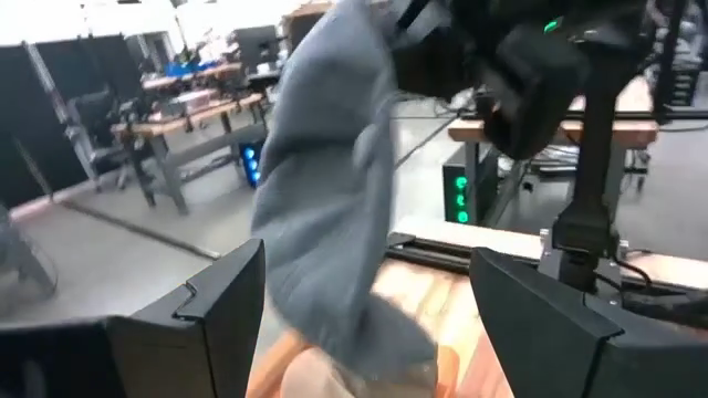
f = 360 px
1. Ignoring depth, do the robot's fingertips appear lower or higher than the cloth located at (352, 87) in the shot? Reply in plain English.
The robot's fingertips are lower in the shot.
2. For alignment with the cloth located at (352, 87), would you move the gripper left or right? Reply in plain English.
Left.
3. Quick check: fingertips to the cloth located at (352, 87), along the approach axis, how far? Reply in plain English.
Roughly 111 mm ahead of the tips.
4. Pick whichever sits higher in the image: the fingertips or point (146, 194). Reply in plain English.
In the image, point (146, 194) appears higher than the fingertips.
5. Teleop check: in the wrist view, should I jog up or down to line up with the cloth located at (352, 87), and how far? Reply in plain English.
You need 47 mm up.
